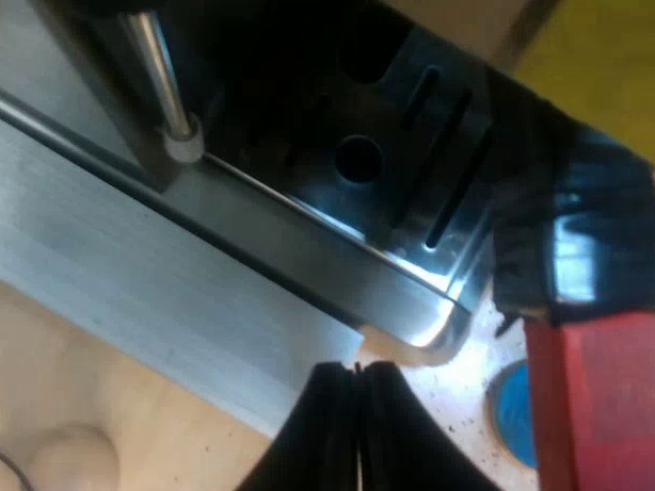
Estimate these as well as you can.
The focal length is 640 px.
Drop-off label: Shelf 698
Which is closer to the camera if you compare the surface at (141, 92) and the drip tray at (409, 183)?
The surface at (141, 92)
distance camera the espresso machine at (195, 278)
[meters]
0.242 m
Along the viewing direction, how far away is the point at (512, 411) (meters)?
0.279 m
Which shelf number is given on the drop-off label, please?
Shelf 698.
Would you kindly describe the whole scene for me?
A metal appliance that looks like an espresso machine, with a slotted tray and a thin metal rod, stands on a light surface. A red object and a round blue item are at the right, and there is a patch of yellow at the top right. Black gripper fingers reach in from the bottom edge.
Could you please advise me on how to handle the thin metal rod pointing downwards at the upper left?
Treat it as possibly hot and avoid touching the bare metal or knocking its tip.
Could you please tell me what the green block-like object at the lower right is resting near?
It's red, not green, and it's near a round blue item.
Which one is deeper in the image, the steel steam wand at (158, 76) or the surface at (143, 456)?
The surface at (143, 456)
